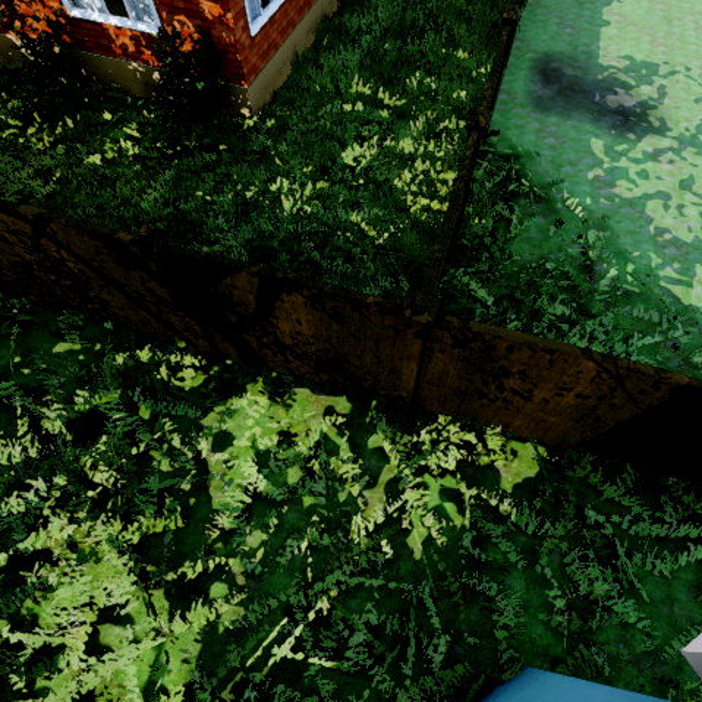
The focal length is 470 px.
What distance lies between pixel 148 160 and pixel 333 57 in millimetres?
5280

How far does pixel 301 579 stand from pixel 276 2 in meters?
10.7

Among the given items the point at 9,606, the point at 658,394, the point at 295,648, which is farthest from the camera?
the point at 9,606

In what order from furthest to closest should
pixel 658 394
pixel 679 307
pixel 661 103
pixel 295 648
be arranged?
pixel 661 103
pixel 679 307
pixel 295 648
pixel 658 394

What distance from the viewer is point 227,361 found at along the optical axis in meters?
7.31

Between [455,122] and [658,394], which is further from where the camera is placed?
[455,122]

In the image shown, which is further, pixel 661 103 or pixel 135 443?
pixel 661 103

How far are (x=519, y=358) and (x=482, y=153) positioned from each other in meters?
6.50

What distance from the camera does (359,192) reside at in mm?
8915

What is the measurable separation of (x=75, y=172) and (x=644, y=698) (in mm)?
11160

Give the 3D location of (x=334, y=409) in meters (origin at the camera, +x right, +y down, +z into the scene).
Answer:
(-0.20, 0.85, 6.85)

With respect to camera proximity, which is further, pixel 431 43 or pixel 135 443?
pixel 431 43

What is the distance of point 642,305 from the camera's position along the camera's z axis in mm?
7372

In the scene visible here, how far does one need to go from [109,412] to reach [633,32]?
15.7 m

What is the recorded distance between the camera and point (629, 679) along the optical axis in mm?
5044

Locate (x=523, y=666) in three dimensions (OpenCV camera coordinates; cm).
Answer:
(198, 357, 517)

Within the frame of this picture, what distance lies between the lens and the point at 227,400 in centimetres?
699

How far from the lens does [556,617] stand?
5269 millimetres

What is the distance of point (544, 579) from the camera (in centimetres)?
560

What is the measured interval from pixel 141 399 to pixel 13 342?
2378 mm

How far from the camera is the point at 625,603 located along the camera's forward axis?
5289 mm

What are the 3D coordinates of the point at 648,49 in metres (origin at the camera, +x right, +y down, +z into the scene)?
(8.04, -8.14, 11.79)

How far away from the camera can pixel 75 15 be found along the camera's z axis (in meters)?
9.57
